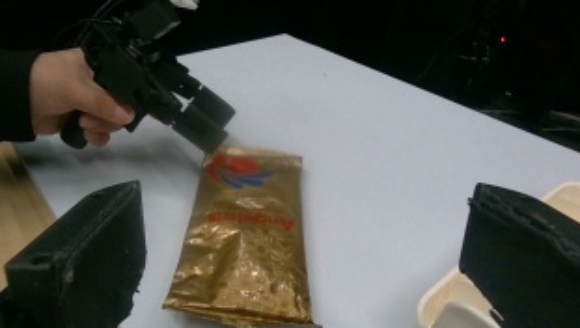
What's the distance to the point at column 34, row 317 from the camera position? No need to be exact. Say it as you would aloud.
fifty-seven millimetres
What's the distance to the point at column 248, row 84 from the camera position? No need to be exact. Say it as you would aloud.
five hundred seventy-three millimetres
What's the distance to the point at column 491, row 289 from the camera position? No need to be exact. Say it as you would aloud.
eighty-nine millimetres
What's the distance to the point at column 469, row 21 from the camera position? No need to be exact. Say it as you would aloud.
one thousand five hundred thirty millimetres
